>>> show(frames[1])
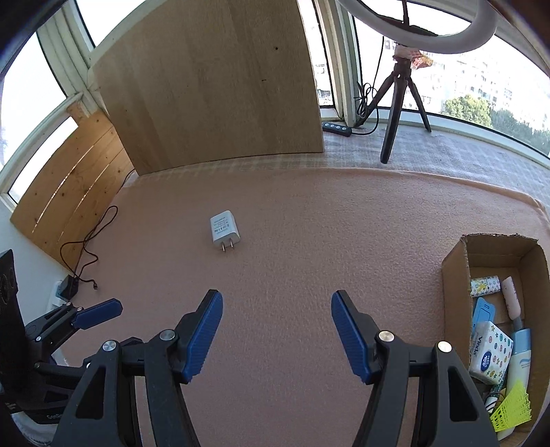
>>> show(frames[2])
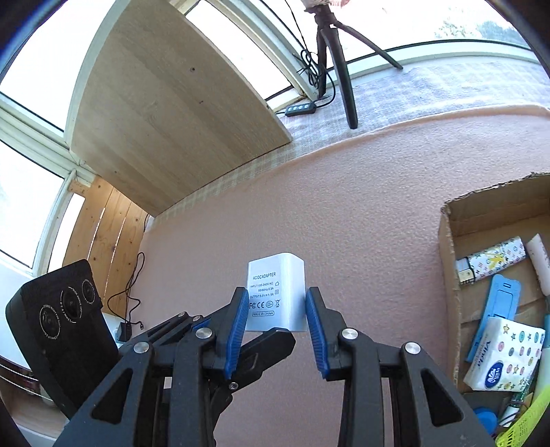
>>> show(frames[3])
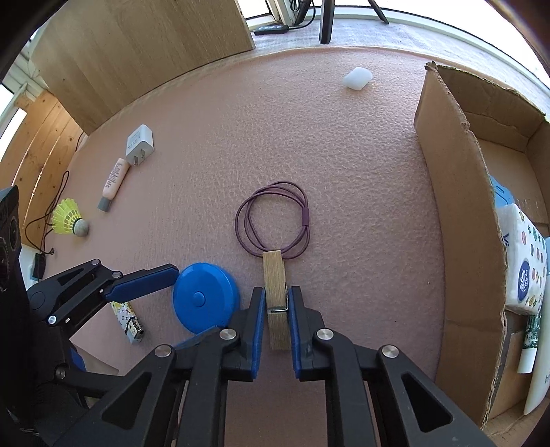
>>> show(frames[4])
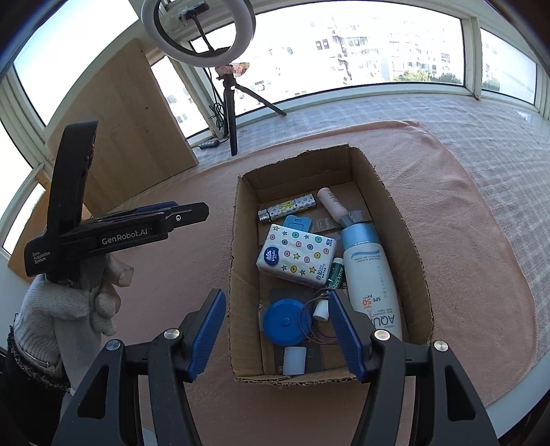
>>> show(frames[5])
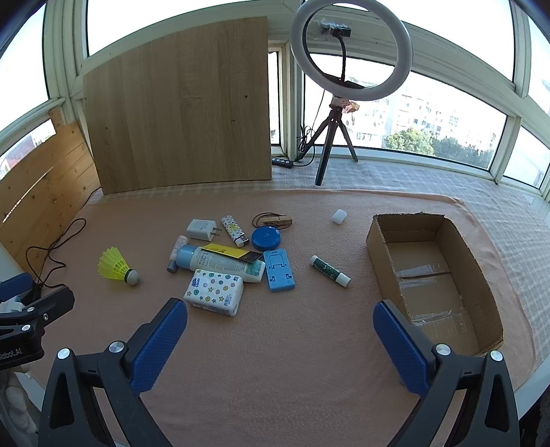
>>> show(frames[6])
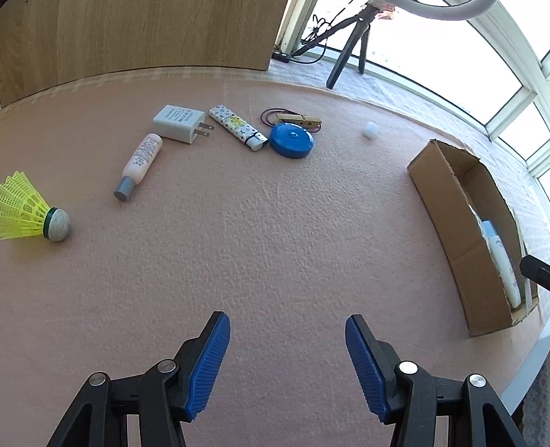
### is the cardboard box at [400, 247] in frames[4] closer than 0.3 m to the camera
Yep

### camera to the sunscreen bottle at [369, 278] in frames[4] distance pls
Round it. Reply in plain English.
Looks like 0.18 m.

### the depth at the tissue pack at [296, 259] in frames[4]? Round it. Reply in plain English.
It's about 0.22 m away.

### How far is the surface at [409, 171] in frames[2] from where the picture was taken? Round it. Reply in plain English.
Roughly 0.20 m.

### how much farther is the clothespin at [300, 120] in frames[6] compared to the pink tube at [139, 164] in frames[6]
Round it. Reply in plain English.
It's 0.10 m farther away.

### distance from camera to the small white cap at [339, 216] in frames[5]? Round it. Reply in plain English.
It's 0.41 m away.

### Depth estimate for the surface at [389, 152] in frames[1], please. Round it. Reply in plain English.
Somewhere near 0.31 m.

